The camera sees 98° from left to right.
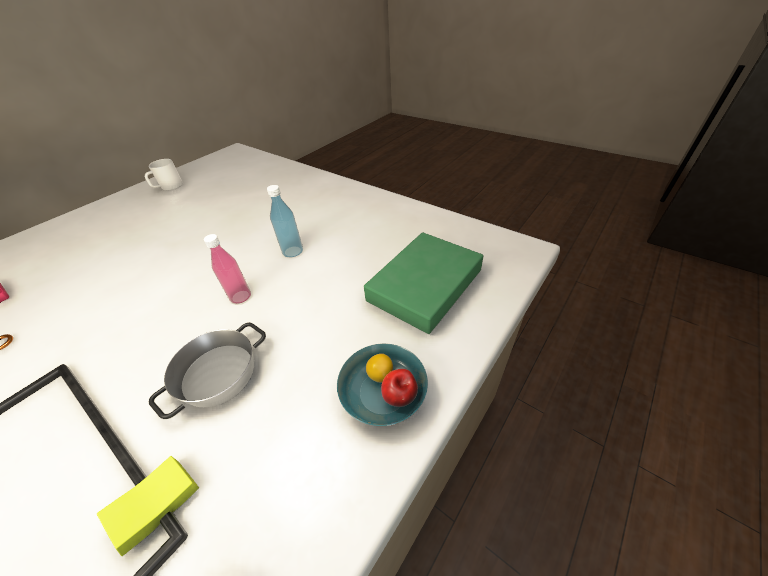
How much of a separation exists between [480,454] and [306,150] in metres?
3.60

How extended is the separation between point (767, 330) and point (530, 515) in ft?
5.76

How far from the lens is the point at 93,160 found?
240.2cm

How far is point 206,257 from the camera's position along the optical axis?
1.06 m

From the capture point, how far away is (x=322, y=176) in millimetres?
1423

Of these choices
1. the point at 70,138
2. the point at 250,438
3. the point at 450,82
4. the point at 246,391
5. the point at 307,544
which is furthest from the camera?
the point at 450,82

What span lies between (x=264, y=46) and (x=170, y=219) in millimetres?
2667

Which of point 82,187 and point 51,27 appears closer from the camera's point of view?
point 51,27

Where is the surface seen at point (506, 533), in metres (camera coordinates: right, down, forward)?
(0.464, 0.930, 1.263)

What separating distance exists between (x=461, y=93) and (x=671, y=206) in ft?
9.10

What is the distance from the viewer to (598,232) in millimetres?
2540

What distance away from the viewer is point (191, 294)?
37.18 inches

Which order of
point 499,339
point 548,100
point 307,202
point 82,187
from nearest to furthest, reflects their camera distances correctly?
point 499,339 < point 307,202 < point 82,187 < point 548,100

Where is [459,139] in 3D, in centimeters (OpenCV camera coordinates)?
(89.9, -176.7, 396.7)

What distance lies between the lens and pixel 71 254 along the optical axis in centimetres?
111.9

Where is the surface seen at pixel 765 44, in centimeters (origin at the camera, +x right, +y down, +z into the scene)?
(186.4, -118.9, 162.8)

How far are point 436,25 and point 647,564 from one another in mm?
4744

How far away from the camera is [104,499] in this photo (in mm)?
583

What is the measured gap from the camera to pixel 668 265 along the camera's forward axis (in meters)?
2.24

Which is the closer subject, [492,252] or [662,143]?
[492,252]

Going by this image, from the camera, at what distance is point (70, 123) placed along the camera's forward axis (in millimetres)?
2234

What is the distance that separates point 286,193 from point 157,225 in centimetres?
47.7

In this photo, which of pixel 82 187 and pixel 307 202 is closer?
pixel 307 202
